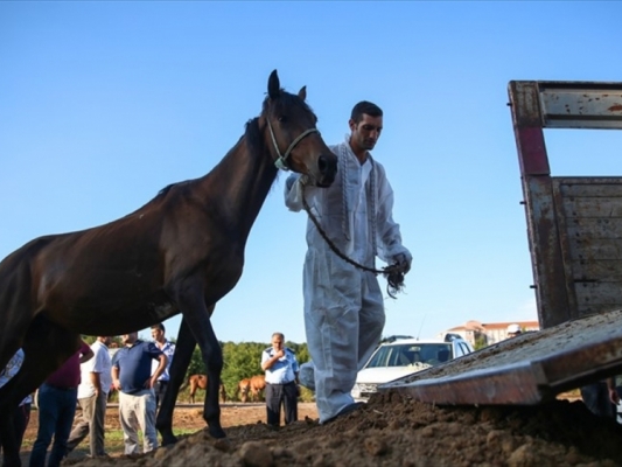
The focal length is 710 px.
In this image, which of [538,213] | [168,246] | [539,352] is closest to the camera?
[539,352]

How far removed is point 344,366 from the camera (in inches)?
201

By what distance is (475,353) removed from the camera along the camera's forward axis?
556 cm

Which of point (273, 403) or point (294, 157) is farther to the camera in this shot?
point (273, 403)

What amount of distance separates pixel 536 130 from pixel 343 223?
2.26 m

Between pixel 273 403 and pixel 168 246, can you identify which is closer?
pixel 168 246

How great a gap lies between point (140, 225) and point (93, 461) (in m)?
1.71

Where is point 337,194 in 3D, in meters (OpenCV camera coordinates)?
(0.20, -0.29, 5.35)

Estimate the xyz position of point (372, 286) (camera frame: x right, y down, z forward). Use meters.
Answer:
(0.47, 0.41, 5.46)

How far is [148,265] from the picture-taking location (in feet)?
15.6

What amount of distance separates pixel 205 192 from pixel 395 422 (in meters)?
2.16

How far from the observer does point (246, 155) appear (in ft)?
16.5

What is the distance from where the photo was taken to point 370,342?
5.44m

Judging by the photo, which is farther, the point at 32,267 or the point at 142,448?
the point at 142,448

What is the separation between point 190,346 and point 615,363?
308cm

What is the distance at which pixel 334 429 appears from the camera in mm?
4313

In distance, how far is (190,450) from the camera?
9.81 feet

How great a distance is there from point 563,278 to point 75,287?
3862mm

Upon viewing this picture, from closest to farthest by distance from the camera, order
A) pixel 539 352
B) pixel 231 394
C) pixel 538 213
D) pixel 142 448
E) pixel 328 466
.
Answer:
pixel 328 466, pixel 539 352, pixel 538 213, pixel 142 448, pixel 231 394

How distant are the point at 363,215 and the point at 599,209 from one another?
223 centimetres

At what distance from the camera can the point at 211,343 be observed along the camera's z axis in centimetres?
443

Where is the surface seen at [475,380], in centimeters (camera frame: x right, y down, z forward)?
(70, 62, 301)

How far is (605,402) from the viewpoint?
7180mm
